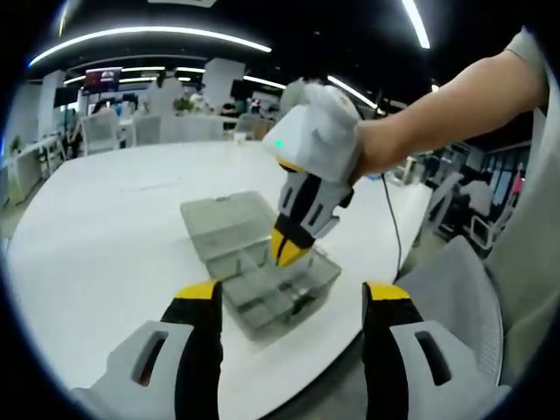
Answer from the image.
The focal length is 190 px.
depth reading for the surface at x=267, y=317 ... 0.224 m
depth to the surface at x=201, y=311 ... 0.073 m
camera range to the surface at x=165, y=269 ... 0.253 m
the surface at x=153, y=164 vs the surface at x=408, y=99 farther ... the surface at x=408, y=99
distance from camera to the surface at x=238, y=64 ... 3.745 m
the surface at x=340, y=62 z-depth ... 3.243 m
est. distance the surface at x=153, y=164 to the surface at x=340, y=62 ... 4.620 m
